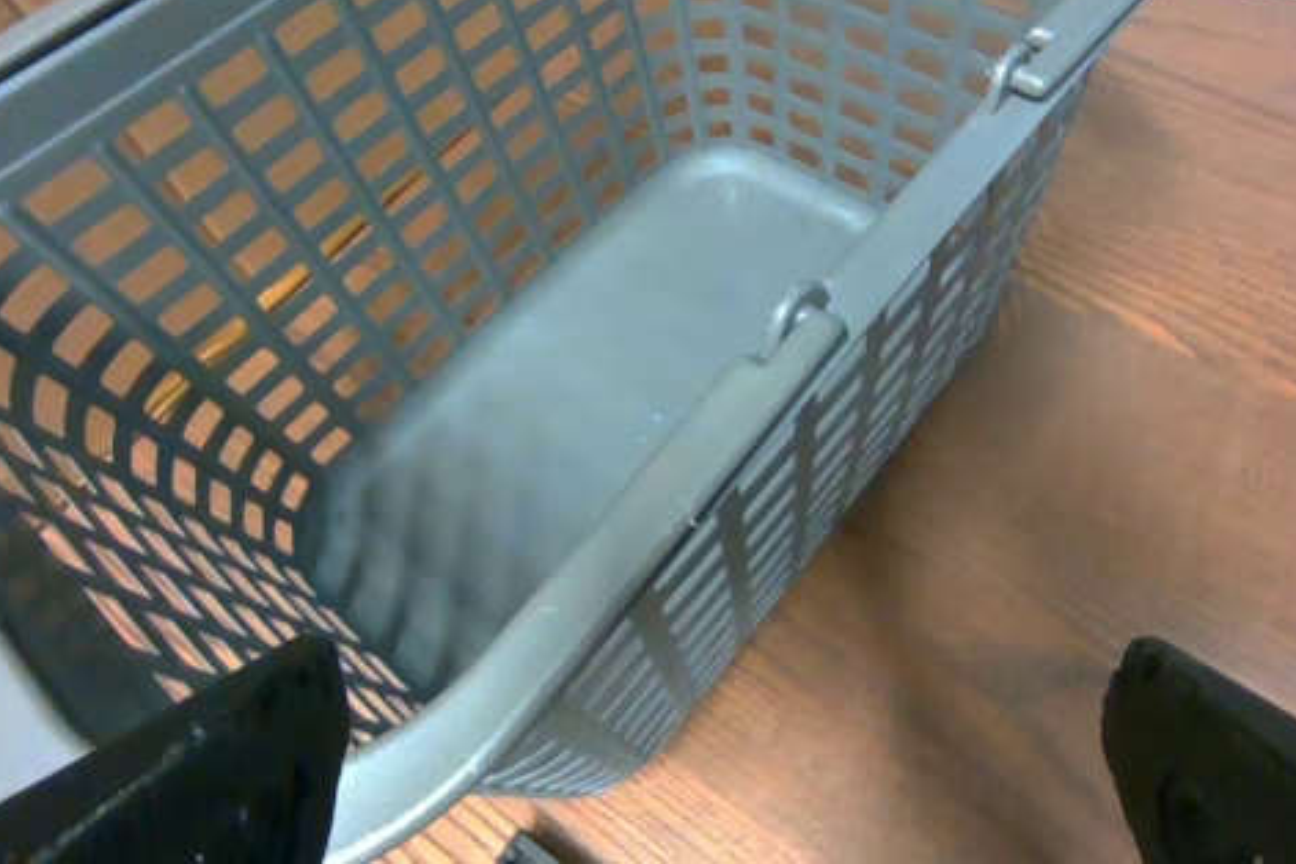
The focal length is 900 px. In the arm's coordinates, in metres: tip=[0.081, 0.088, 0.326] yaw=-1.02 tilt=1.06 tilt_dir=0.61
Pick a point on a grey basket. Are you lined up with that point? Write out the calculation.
Grey basket: pixel (422, 260)
Spot straight below the gripper: below the picture
Error right in the picture: about -0.177 m
Error up in the picture: about 0.276 m
Picture right, in the arm's axes = (cos(yaw), sin(yaw)) = (cos(-1.02), sin(-1.02)) = (0.523, -0.852)
Picture up, in the arm's axes = (-sin(yaw), cos(yaw)) = (0.852, 0.523)
Move = error right * picture right + error up * picture up = -0.177 * (0.523, -0.852) + 0.276 * (0.852, 0.523) = (0.143, 0.295) m
Goal = tip + move = (0.081, 0.088) + (0.143, 0.295) = (0.224, 0.383) m
Length of the move = sqrt(0.143^2 + 0.295^2) = 0.328 m
Lined up (within 0.02 m)? 0.328 >= 0.02, so no
